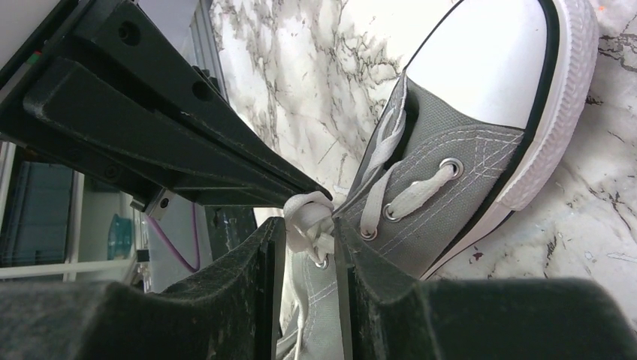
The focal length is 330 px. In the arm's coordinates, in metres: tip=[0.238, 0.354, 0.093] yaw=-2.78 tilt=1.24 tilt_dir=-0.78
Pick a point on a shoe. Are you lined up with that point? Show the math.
Shoe: at (485, 105)
Spot straight below the gripper: (413, 226)
Gap right in the picture ≈ 0.069 m
Gap up in the picture ≈ 0.043 m
Picture right, in the arm's axes = (cos(yaw), sin(yaw)) = (cos(-2.78), sin(-2.78)) = (-0.935, -0.354)
Picture up, in the arm's axes = (-sin(yaw), cos(yaw)) = (0.354, -0.935)
Move = gap right · picture right + gap up · picture up = 0.069 · (-0.935, -0.354) + 0.043 · (0.354, -0.935) = (-0.049, -0.065) m
Target = tip + move = (0.238, 0.354) + (-0.049, -0.065) = (0.189, 0.289) m
Length of the move = √((-0.049)² + (-0.065)²) = 0.081 m
Lined up (within 0.02 m)? 0.081 ≥ 0.02, so no
